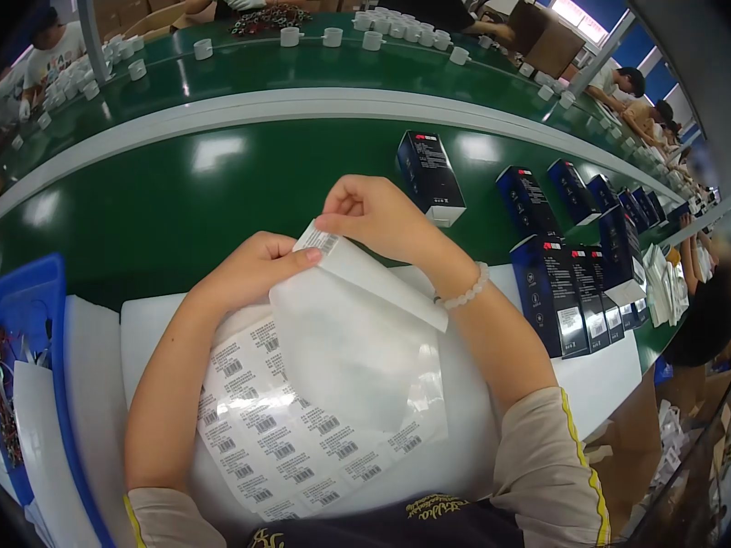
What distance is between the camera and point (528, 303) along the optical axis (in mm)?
339

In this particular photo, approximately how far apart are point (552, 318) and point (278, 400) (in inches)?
13.01

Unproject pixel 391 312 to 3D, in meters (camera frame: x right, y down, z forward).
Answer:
(0.028, 0.042, 0.303)

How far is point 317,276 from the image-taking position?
0.284 meters

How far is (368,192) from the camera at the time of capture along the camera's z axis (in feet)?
0.831

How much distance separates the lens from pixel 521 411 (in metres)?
0.233

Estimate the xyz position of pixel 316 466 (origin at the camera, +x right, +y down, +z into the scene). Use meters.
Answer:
(-0.049, 0.187, 0.225)

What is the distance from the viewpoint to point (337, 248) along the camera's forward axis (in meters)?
0.282

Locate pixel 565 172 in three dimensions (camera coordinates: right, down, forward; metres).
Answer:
(0.496, -0.258, 0.540)

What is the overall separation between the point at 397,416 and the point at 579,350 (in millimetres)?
255

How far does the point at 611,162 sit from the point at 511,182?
897 millimetres

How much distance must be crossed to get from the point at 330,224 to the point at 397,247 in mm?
71

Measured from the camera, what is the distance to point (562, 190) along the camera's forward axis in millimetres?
560

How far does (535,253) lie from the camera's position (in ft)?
1.066

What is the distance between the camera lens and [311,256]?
0.264 metres

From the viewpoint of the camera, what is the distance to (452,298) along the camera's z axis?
0.248 meters

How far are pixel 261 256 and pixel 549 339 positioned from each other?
0.349 meters
